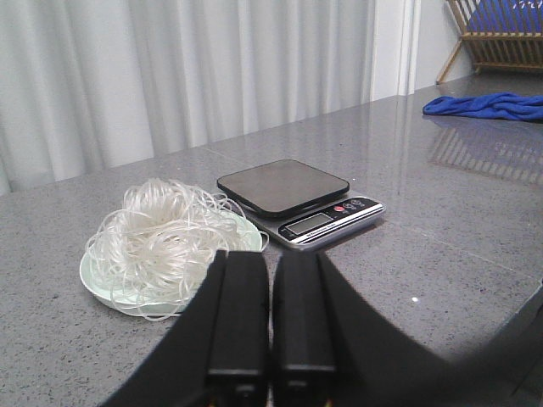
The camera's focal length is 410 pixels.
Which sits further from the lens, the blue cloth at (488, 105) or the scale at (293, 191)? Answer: blue cloth
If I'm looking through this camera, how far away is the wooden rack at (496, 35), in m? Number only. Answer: 1.342
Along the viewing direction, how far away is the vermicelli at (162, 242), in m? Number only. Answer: 0.374
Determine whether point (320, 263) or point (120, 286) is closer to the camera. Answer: point (320, 263)
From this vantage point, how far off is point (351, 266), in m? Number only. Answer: 0.423
